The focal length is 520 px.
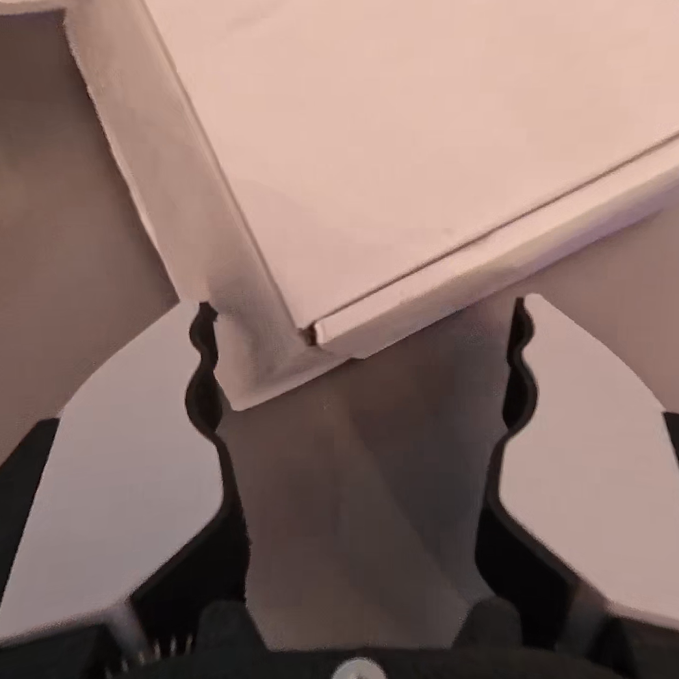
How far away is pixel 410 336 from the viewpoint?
6.49 inches

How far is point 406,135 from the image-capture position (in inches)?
4.44

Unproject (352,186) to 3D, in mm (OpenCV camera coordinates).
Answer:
(3, -34, 115)

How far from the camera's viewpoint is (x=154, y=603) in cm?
6.7

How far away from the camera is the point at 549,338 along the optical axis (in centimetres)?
10.6

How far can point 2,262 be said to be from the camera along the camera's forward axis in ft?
0.682

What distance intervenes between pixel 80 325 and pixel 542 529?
178 mm

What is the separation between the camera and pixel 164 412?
0.303 ft

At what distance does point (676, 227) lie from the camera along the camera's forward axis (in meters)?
0.147

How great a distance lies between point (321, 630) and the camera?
0.536ft

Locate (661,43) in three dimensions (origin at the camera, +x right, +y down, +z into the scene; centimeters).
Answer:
(6.6, -6.0, 10.1)

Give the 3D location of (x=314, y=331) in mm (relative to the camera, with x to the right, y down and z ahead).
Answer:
(-5, -2, 116)

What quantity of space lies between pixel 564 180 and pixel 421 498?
0.328ft

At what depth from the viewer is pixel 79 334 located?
196 millimetres

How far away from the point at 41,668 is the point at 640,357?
0.496 feet

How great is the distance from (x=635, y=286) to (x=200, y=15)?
13.9cm
